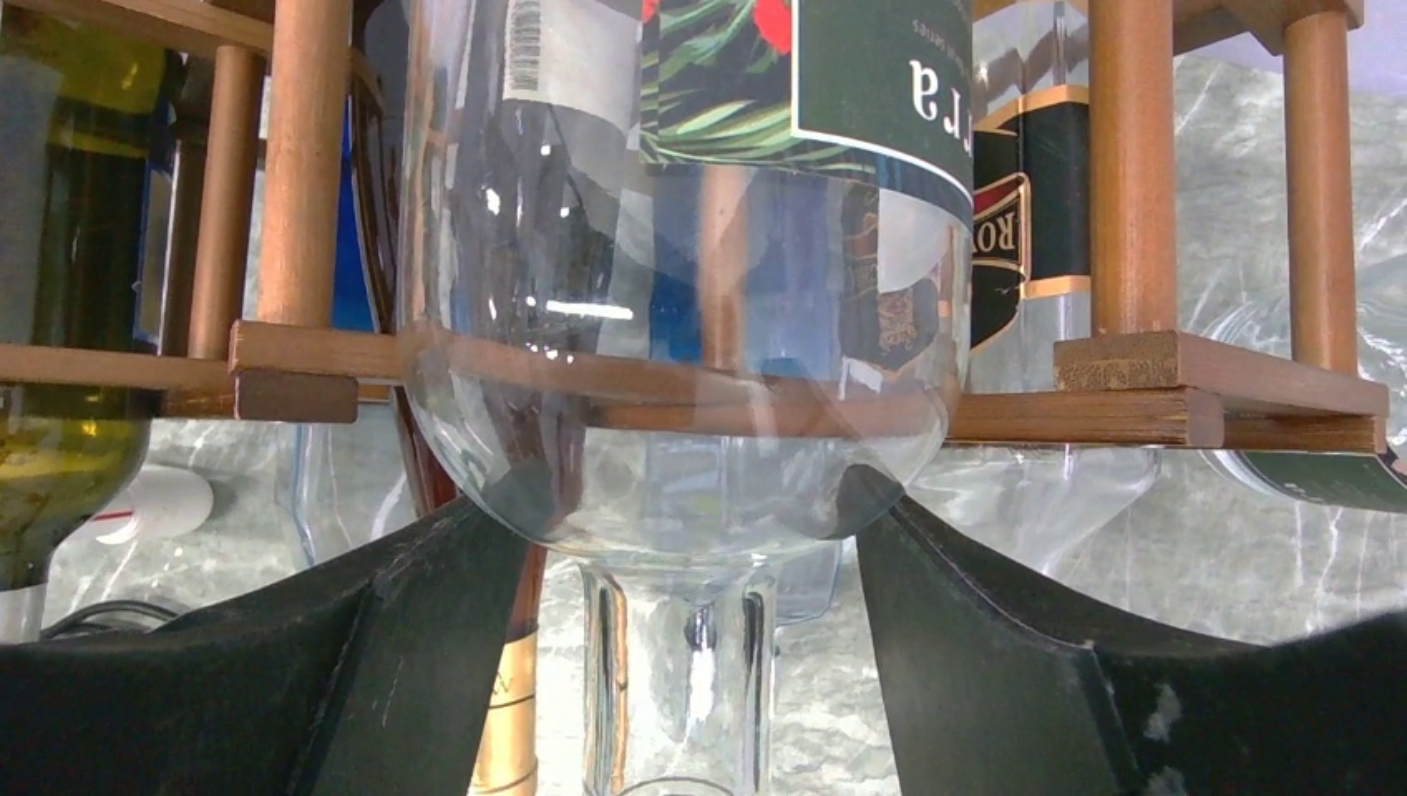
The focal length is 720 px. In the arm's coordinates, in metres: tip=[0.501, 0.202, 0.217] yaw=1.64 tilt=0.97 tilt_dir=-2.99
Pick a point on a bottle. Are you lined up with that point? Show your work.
Bottle: pixel (90, 82)
Spot straight below the gripper: (688, 485)
Gap right in the image ≈ -0.199 m
Gap up in the image ≈ 0.124 m
Image right, in the arm's axes = (cos(yaw), sin(yaw)) = (cos(1.64), sin(1.64)) = (-0.069, 0.998)
Image up, in the arm's axes = (-sin(yaw), cos(yaw)) = (-0.998, -0.069)
Move = gap right × image right + gap up × image up = -0.199 × (-0.069, 0.998) + 0.124 × (-0.998, -0.069) = (-0.110, -0.207) m
Goal = tip + move = (0.501, 0.202) + (-0.110, -0.207) = (0.391, -0.005) m
Distance to move = √((-0.110)² + (-0.207)²) = 0.234 m
Lined up (within 0.02 m)? 0.234 ≥ 0.02, so no
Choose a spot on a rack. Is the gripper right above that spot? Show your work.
Rack: pixel (1155, 385)
Spot straight below the gripper: (688, 485)
Gap right in the image ≈ 0.078 m
Gap up in the image ≈ 0.016 m
Image right, in the arm's axes = (cos(yaw), sin(yaw)) = (cos(1.64), sin(1.64)) = (-0.069, 0.998)
Image up, in the arm's axes = (-sin(yaw), cos(yaw)) = (-0.998, -0.069)
Move = gap right × image right + gap up × image up = 0.078 × (-0.069, 0.998) + 0.016 × (-0.998, -0.069) = (-0.021, 0.077) m
Goal = tip + move = (0.501, 0.202) + (-0.021, 0.077) = (0.480, 0.279) m
Distance to move = √((-0.021)² + 0.077²) = 0.080 m
Lined up (within 0.02 m)? 0.080 ≥ 0.02, so no
